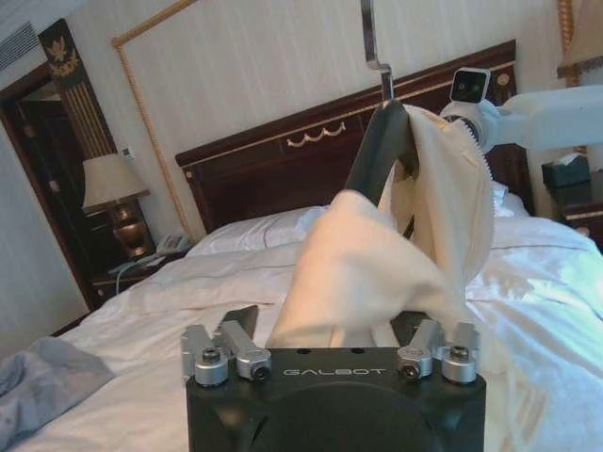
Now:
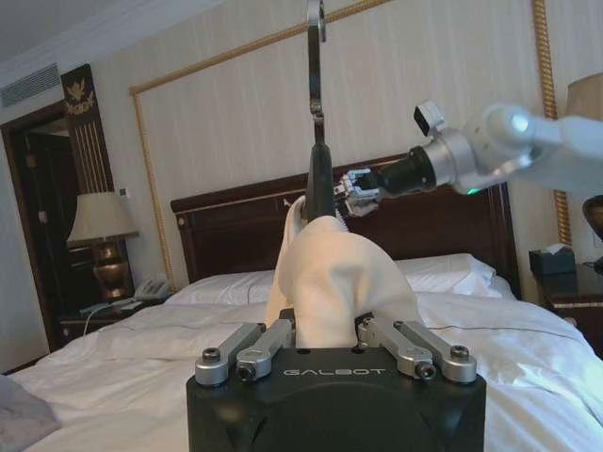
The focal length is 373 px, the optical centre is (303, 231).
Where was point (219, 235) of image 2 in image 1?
[228, 184]
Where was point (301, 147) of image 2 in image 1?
[298, 82]
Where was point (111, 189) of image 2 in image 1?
[114, 151]
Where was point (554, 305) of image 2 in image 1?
[566, 217]
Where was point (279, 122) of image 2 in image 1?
[272, 58]
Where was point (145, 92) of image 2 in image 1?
[129, 43]
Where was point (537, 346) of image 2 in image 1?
[547, 260]
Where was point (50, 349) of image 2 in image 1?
[89, 309]
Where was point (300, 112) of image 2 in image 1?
[292, 43]
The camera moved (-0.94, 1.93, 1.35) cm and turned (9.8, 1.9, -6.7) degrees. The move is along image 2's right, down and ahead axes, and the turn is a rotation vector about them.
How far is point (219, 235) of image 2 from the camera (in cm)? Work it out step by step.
In image 1: (228, 184)
Lens distortion: small
Corrected for the turn = (228, 184) rotated by (-9.8, -1.9, 6.7) degrees = (218, 239)
Parallax in y = 239 - 235 = 4 px, too small to triangulate
Estimated depth ≈ 233.1 cm
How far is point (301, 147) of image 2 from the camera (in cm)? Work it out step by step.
In image 1: (298, 82)
Lens distortion: small
Corrected for the turn = (298, 82) rotated by (-9.8, -1.9, 6.7) degrees = (299, 151)
Parallax in y = 151 - 147 = 4 px, too small to triangulate
Estimated depth ≈ 209.3 cm
